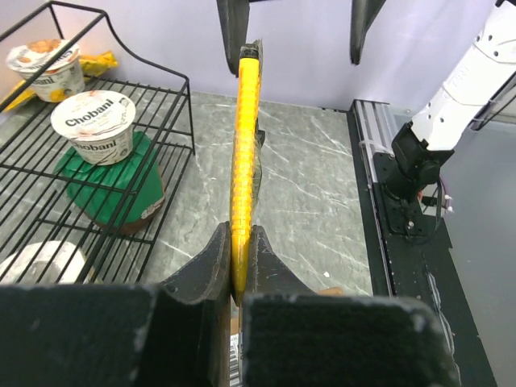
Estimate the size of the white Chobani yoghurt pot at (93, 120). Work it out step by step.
Real size ≈ 9.4 cm
Opposite edges: (93, 91), (93, 164)
Apparent size = 164 − 91 = 73 px
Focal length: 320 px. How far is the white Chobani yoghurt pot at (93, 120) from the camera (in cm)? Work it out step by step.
Distance from the camera = focal length × real size ÷ apparent size = 320 × 9.4 ÷ 73 = 41.2 cm
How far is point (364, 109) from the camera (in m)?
0.78
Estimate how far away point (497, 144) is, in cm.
75.0
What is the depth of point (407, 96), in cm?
77.9
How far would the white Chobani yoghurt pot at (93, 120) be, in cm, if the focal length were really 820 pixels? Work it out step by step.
Distance from the camera = focal length × real size ÷ apparent size = 820 × 9.4 ÷ 73 = 105.6 cm
